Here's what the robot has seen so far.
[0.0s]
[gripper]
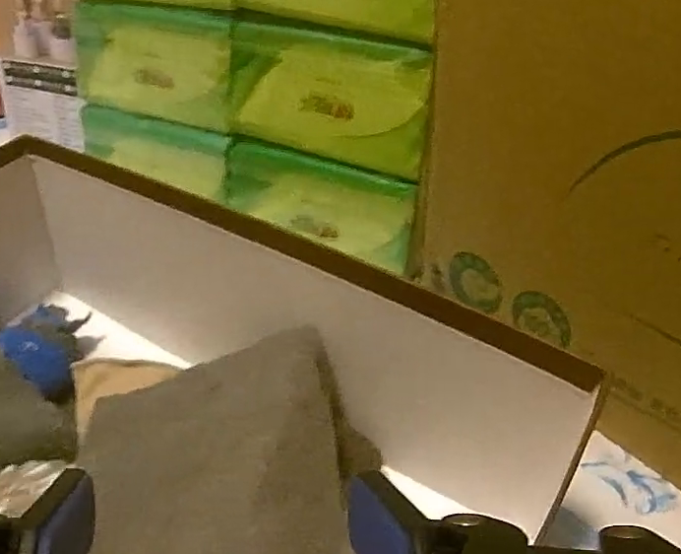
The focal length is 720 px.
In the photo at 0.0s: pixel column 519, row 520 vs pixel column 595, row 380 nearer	Pixel column 595, row 380
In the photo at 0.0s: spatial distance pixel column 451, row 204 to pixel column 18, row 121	41.2 cm
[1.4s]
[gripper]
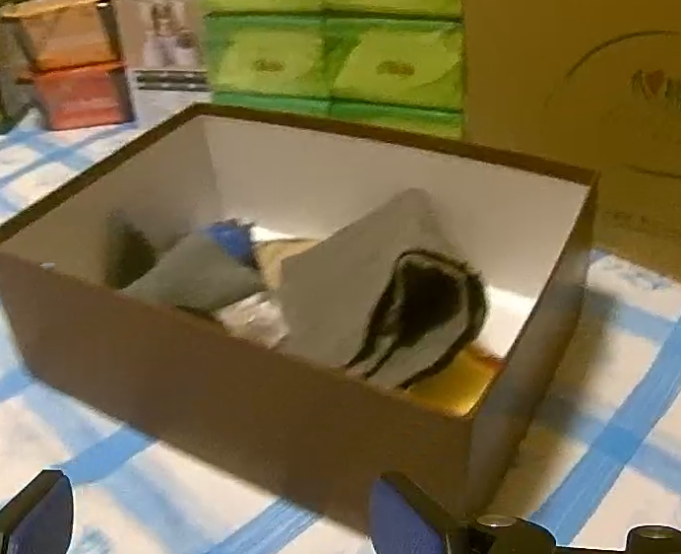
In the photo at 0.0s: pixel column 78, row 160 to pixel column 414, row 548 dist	34.1 cm
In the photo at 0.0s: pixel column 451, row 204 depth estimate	42.1 cm
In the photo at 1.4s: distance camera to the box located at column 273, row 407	36.3 cm
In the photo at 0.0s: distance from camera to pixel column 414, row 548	9.9 cm
